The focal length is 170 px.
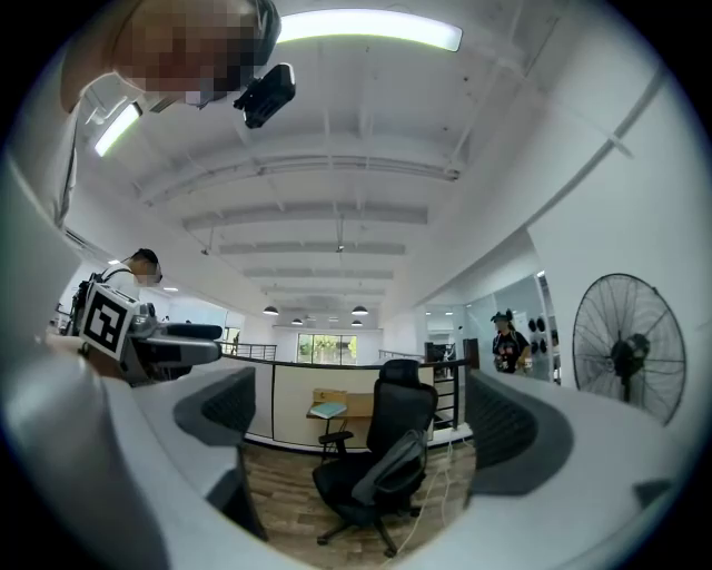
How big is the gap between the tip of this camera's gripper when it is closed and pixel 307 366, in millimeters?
1888

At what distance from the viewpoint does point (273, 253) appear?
14.591 ft

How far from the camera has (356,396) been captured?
153.4 centimetres

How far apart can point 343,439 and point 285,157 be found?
3.034 metres

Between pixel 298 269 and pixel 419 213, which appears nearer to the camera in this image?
pixel 419 213

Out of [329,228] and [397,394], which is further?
[329,228]

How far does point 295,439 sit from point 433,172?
3754 mm

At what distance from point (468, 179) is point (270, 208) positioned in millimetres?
3481

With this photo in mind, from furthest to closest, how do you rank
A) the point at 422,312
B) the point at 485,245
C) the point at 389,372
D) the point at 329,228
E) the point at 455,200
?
1. the point at 422,312
2. the point at 329,228
3. the point at 455,200
4. the point at 485,245
5. the point at 389,372

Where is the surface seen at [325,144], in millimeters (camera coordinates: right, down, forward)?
(-385, -1738, 1651)

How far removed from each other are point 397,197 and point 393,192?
0.555ft

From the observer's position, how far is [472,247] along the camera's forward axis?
6.085ft

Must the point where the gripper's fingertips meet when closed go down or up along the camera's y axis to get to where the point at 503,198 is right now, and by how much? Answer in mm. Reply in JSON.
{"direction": "up", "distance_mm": 958}

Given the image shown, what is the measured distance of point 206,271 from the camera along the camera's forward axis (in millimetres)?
4451

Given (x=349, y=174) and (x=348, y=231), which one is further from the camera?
(x=348, y=231)

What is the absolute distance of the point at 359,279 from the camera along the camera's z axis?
19.847 feet

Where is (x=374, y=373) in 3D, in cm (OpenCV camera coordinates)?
(18.5, 93.0, 171.2)

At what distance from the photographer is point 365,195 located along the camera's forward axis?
2.763 m

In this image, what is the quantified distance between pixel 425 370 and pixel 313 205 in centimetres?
328.3

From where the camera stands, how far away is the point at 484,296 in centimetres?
392.6

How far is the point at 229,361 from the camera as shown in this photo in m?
1.701

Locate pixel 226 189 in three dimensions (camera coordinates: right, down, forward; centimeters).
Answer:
(-240.6, -180.7, 237.2)

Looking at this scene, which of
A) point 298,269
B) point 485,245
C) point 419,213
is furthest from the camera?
point 298,269

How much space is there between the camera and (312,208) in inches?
121.95

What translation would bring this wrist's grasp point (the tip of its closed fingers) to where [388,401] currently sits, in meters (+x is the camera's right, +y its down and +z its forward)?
(0.225, 0.732, 0.922)

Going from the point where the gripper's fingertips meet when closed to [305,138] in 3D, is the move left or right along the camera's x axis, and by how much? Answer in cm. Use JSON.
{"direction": "left", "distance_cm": 63.0}

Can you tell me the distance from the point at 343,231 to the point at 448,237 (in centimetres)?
231.3
